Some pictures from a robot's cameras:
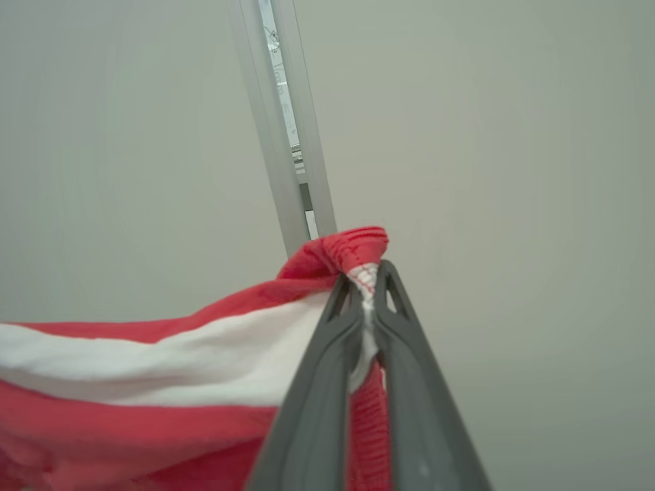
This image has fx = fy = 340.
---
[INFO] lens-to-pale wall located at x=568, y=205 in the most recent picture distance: 380 mm
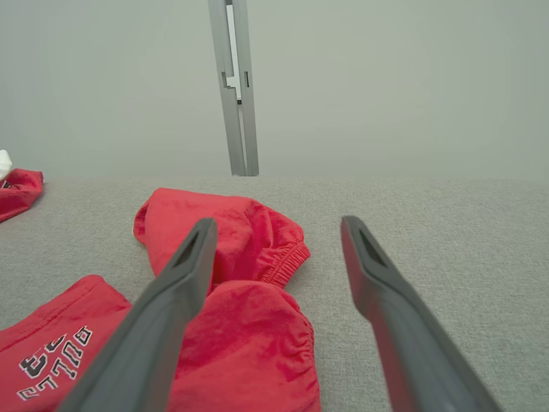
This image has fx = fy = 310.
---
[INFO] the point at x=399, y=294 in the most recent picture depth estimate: 78 mm
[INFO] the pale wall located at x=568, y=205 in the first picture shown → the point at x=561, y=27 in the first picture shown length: 198 mm
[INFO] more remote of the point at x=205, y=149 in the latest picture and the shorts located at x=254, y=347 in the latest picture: The point at x=205, y=149 in the latest picture
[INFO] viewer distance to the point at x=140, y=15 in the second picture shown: 679 mm
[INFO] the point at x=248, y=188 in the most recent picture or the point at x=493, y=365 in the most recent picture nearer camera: The point at x=493, y=365 in the most recent picture
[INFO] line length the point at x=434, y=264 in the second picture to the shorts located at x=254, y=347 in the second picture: 196 mm
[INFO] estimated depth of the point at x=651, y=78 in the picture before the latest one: 322 mm
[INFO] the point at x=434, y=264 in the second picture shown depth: 298 mm
